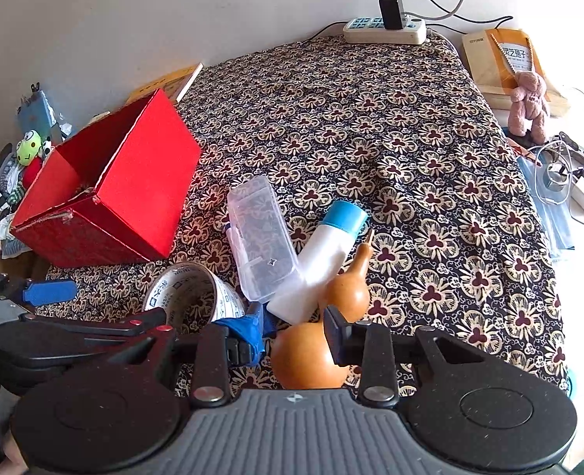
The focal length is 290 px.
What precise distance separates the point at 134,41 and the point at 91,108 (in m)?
0.32

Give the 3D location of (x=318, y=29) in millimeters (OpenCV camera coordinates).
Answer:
(58, -476, 540)

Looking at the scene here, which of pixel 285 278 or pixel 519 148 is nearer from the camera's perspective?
pixel 285 278

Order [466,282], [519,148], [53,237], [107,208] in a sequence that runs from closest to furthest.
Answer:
[466,282] → [107,208] → [53,237] → [519,148]

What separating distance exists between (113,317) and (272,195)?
25.2cm

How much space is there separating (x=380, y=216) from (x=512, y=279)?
142 millimetres

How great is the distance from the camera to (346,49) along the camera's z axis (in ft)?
1.57

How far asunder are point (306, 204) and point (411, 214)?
11.1 cm

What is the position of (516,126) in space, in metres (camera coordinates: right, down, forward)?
(0.417, -0.208, 0.390)

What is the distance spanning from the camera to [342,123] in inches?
14.31

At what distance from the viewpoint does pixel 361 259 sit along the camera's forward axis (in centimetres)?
22.9

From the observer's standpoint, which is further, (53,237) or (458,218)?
(53,237)

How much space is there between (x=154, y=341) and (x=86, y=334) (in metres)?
0.07

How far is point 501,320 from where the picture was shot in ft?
0.62

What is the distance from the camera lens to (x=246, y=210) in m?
0.30

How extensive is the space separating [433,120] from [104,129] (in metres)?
0.49

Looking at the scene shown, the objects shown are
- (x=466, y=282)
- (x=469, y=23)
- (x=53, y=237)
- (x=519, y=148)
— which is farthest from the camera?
(x=469, y=23)

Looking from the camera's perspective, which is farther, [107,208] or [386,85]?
[386,85]

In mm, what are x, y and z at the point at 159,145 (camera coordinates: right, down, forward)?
(-166, -114, 325)

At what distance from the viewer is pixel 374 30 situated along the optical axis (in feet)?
1.44

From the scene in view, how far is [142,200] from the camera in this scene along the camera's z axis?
293mm

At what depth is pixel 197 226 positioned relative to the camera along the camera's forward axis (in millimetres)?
340

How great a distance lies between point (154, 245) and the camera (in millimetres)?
308
